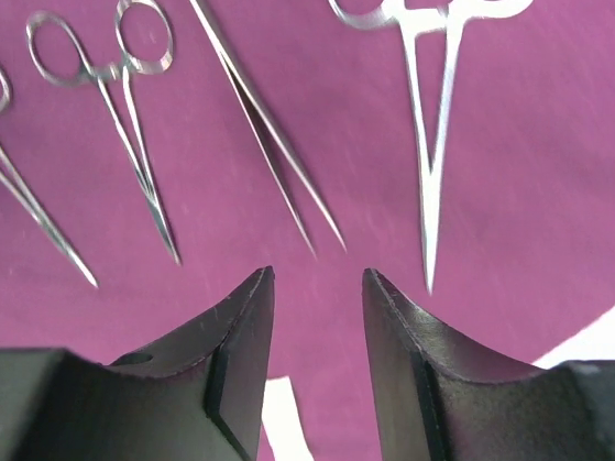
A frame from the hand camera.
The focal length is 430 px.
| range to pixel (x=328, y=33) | 6.6 inches |
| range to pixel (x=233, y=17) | 6.6 inches |
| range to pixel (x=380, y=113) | 7.1 inches |
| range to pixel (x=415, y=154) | 7.3 inches |
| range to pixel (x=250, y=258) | 8.8 inches |
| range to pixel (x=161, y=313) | 9.8 inches |
